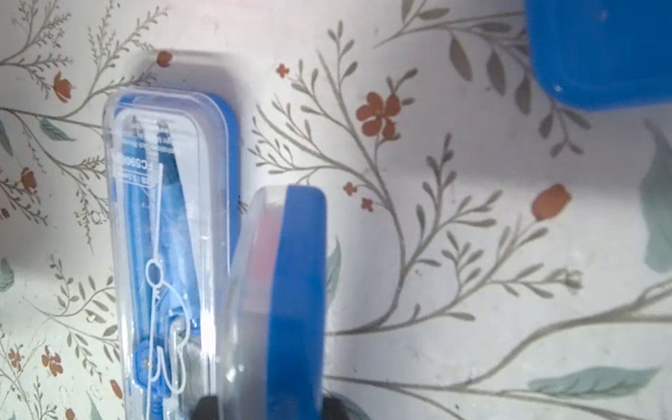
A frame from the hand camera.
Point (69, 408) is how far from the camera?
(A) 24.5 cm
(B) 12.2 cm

A

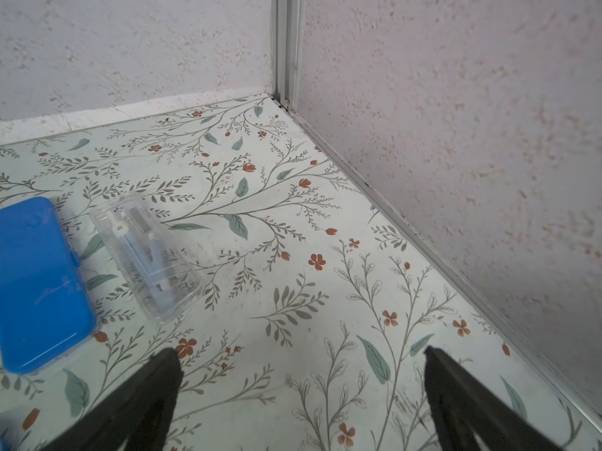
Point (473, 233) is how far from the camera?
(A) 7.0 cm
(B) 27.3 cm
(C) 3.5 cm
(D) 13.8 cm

B

